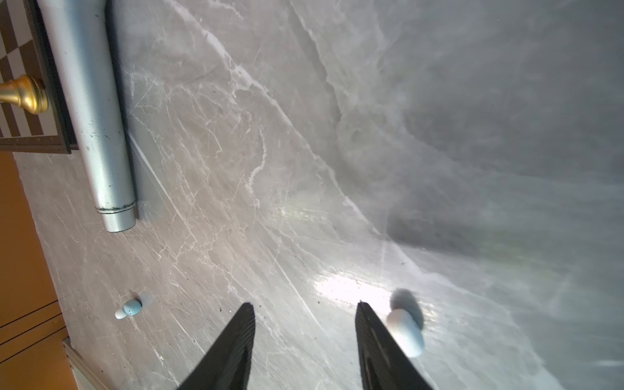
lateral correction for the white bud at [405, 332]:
right by 5.3 centimeters
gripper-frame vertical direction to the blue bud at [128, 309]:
down
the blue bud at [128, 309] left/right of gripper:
left
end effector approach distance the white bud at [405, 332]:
0.7 centimeters
